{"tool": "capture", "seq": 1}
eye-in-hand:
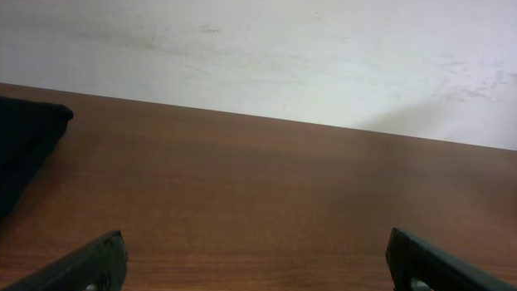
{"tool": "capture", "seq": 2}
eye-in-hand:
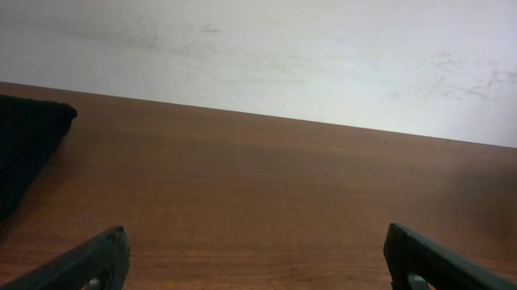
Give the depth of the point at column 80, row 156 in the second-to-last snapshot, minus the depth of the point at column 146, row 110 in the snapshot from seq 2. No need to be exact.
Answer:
-154 mm
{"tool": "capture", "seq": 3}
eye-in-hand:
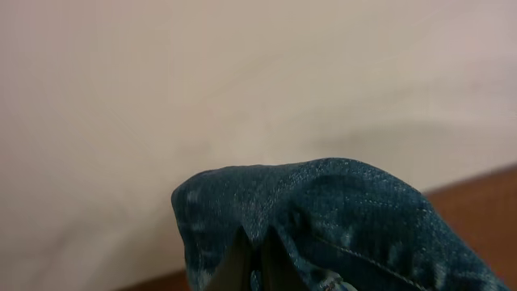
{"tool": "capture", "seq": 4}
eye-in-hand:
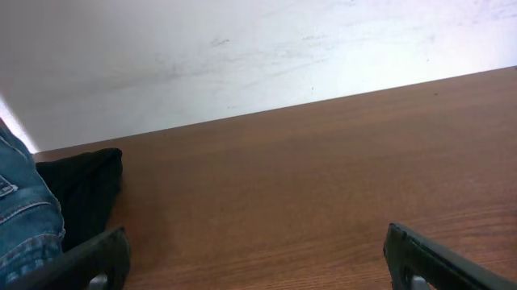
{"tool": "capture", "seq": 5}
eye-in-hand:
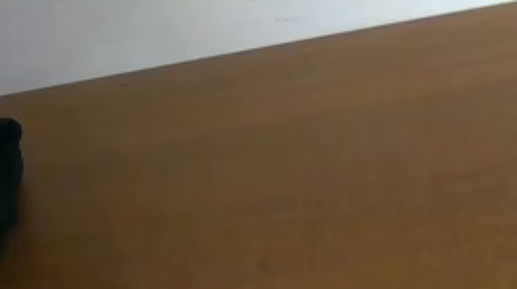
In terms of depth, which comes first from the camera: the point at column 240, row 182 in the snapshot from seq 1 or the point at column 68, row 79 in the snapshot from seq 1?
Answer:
the point at column 240, row 182 in the snapshot from seq 1
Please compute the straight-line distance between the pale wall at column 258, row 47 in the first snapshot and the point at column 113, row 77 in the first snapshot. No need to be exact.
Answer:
312 mm
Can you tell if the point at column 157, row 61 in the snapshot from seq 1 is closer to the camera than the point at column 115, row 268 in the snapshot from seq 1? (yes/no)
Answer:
no
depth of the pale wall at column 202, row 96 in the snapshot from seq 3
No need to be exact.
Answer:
215 mm
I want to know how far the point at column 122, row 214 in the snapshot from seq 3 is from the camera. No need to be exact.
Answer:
291 mm
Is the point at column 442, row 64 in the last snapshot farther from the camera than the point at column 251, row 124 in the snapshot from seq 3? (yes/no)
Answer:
yes
